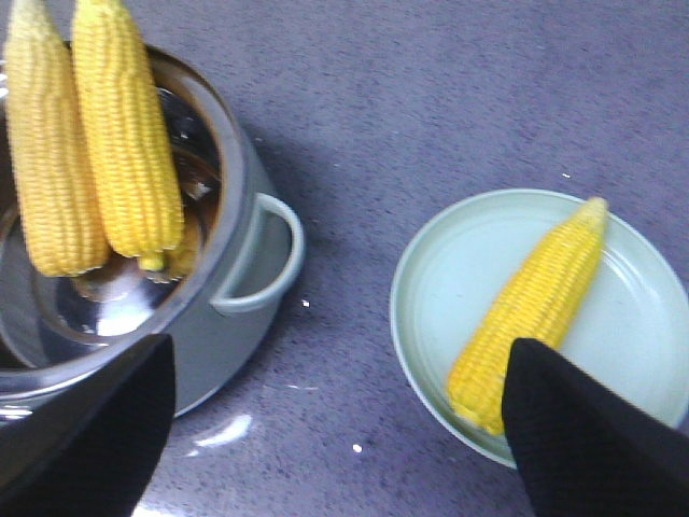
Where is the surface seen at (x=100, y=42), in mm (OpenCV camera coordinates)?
(-146, -120, 322)

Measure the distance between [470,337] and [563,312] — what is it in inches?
2.38

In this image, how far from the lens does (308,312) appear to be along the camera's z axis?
0.416 metres

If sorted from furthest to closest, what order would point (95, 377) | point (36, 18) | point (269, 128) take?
point (269, 128), point (36, 18), point (95, 377)

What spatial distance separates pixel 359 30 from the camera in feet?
1.791

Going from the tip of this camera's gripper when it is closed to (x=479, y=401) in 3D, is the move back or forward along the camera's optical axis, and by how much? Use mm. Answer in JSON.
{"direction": "forward", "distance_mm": 209}

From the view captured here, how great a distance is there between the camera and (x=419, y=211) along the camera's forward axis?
44.6 centimetres

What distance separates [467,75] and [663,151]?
0.589 feet

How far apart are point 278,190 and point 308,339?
0.449 ft

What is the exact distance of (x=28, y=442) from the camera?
0.244 feet

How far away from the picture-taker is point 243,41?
543mm

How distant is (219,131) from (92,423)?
27.4 centimetres

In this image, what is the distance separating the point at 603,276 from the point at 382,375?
6.96 inches

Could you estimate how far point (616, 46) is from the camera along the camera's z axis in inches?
19.96

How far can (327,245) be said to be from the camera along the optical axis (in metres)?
0.440

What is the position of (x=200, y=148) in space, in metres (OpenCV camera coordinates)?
(-0.106, -0.070, 0.395)

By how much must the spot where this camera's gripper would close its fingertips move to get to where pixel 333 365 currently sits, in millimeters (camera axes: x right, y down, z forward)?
(-9, 61, 275)

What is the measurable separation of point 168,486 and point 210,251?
0.184m

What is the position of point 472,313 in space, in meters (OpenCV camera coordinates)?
(0.093, 0.053, 0.394)

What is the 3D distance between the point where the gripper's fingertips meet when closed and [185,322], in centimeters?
18.7

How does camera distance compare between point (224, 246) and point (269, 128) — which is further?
point (269, 128)

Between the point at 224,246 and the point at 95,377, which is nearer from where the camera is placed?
the point at 95,377

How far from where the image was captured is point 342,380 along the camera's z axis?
39.0 centimetres

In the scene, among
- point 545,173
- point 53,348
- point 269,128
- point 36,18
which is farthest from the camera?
point 269,128

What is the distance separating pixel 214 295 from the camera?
294mm

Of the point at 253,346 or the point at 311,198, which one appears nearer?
the point at 253,346

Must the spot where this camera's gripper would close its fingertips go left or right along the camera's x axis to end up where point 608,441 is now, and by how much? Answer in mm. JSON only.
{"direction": "right", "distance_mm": 39}
